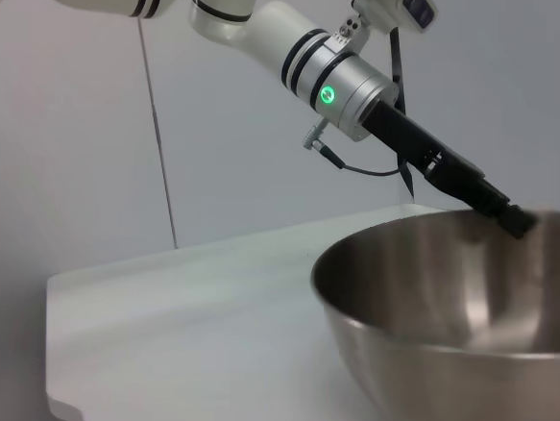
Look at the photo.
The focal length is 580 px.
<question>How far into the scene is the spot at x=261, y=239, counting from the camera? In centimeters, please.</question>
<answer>Seen from the camera, the spot at x=261, y=239 lies at a depth of 91.0 cm.</answer>
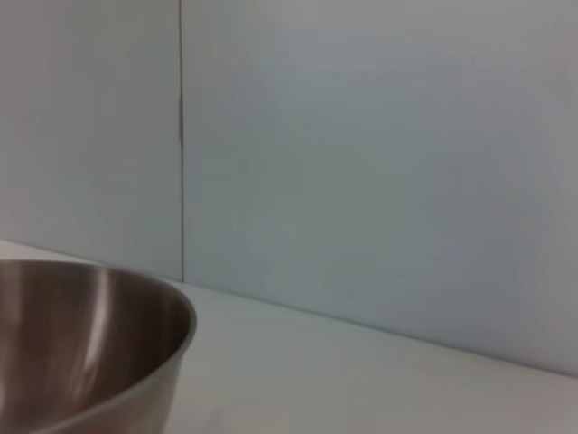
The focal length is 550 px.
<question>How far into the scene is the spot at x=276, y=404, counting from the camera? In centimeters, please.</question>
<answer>Seen from the camera, the spot at x=276, y=404 lies at a depth of 36.3 cm.</answer>
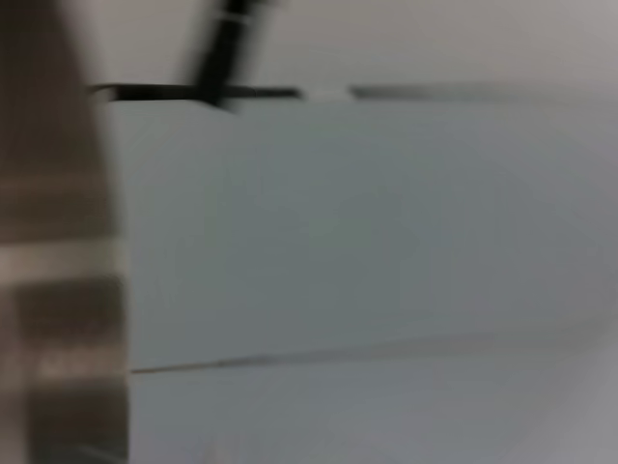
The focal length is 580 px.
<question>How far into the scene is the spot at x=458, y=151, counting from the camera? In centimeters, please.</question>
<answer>Seen from the camera, the spot at x=458, y=151 lies at a depth of 69.8 cm.</answer>
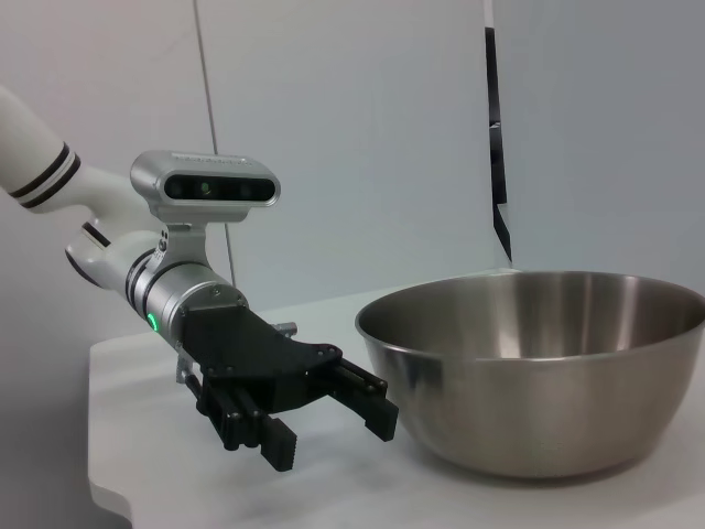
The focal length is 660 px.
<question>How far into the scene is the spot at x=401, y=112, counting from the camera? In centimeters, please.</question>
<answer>Seen from the camera, the spot at x=401, y=112 lies at a depth of 95.7 cm.</answer>
